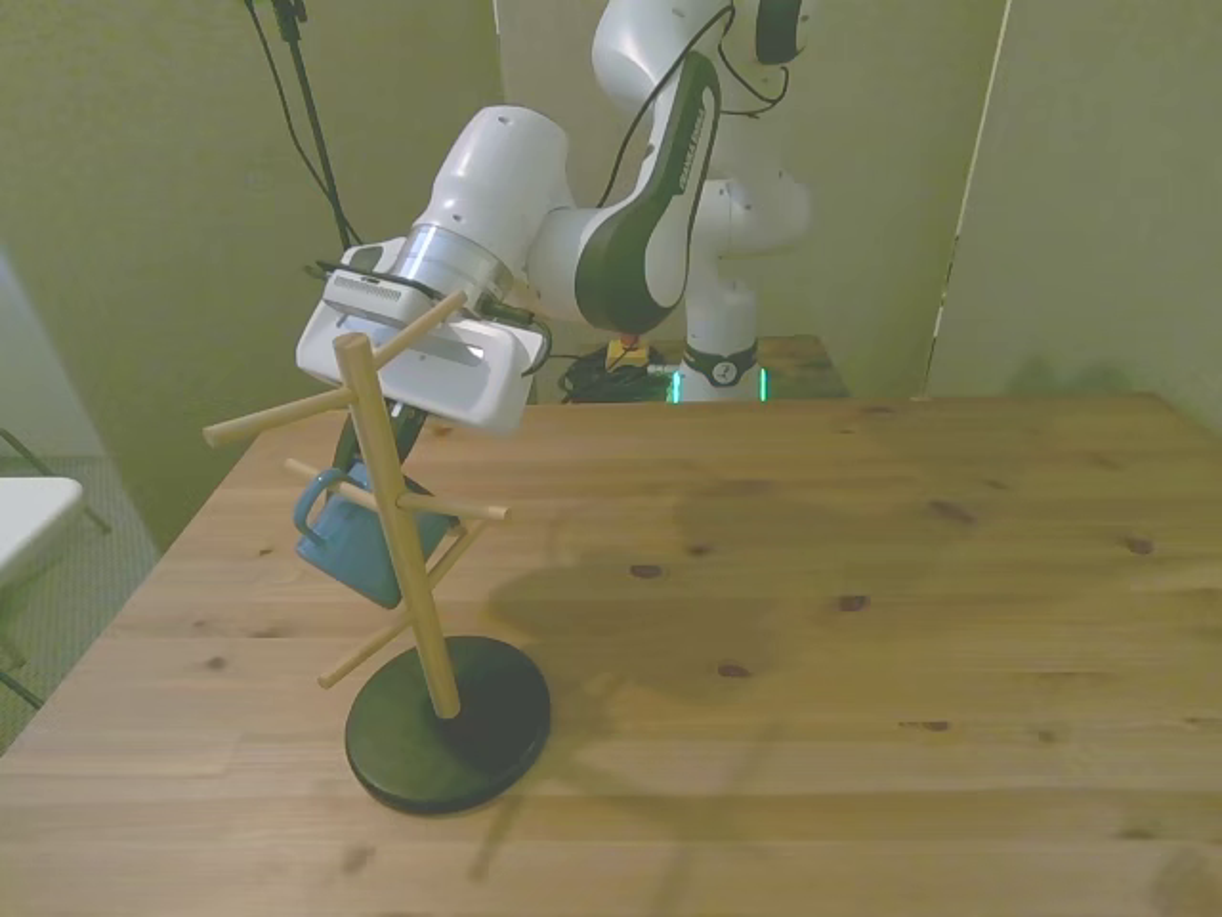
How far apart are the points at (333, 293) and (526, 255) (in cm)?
15.7
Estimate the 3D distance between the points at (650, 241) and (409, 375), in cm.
22.6
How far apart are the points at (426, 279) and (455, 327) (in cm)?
3.9
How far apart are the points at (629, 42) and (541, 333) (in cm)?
30.9
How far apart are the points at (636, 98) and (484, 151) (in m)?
0.177
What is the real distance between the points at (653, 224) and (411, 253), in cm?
20.2
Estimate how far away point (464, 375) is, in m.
0.528
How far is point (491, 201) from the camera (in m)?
0.555
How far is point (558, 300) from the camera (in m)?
0.627
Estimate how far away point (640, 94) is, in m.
0.656
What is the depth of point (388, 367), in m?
0.553
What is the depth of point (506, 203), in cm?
56.0
